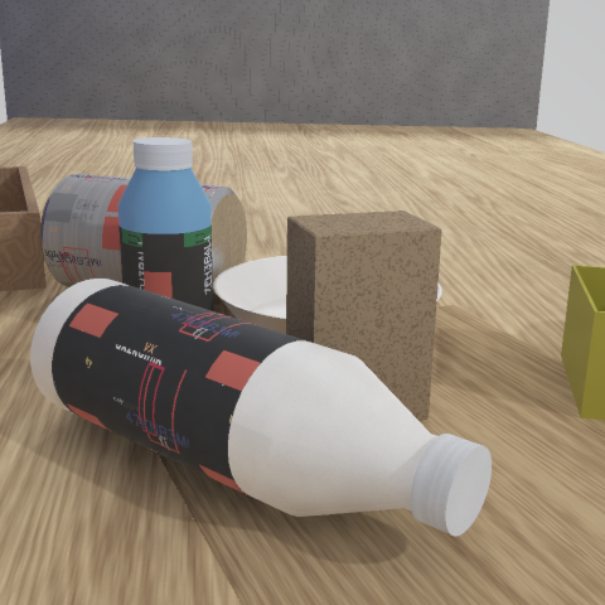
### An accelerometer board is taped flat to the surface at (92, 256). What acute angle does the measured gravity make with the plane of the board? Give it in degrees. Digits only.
7

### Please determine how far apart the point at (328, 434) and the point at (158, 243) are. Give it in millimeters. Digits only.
198

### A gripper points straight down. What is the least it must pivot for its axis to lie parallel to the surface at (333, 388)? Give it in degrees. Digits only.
59

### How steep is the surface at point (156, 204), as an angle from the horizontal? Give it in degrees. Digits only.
62

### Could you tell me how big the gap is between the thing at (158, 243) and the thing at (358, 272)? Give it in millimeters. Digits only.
87

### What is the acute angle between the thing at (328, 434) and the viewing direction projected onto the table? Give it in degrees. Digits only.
50

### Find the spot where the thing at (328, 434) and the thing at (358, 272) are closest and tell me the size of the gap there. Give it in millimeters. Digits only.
9

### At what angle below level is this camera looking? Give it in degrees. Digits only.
18

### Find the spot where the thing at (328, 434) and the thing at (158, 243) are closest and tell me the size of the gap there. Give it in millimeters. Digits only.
45

